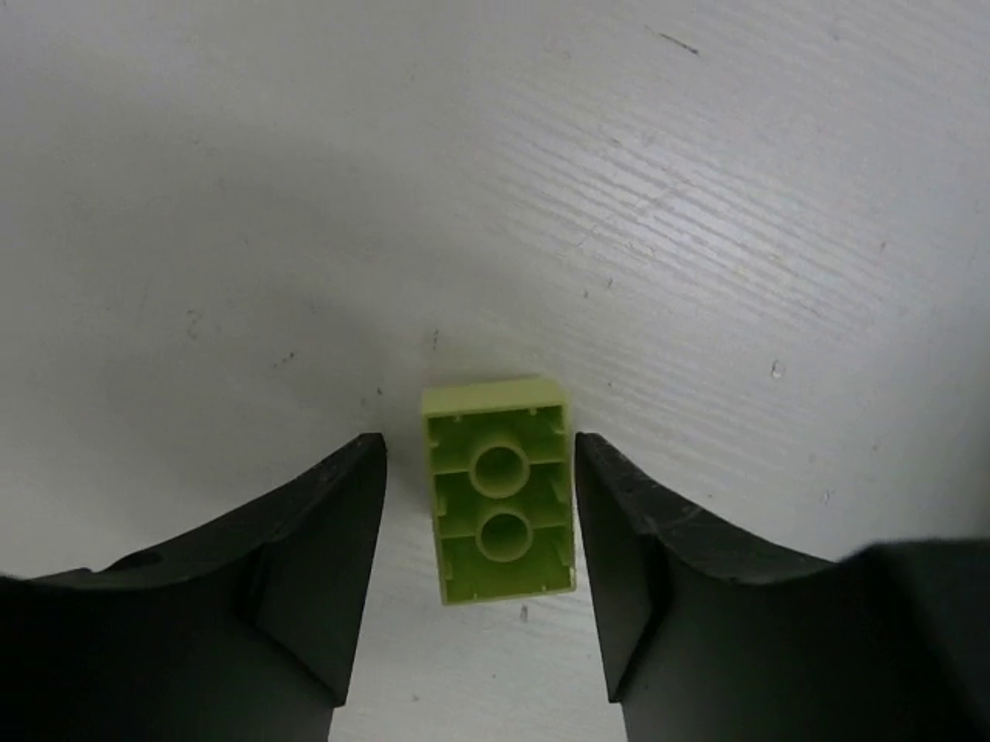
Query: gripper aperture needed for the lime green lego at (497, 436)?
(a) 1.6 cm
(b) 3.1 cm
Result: b
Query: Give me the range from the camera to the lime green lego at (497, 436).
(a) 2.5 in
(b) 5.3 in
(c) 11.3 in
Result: b
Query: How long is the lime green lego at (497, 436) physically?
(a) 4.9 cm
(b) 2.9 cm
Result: a
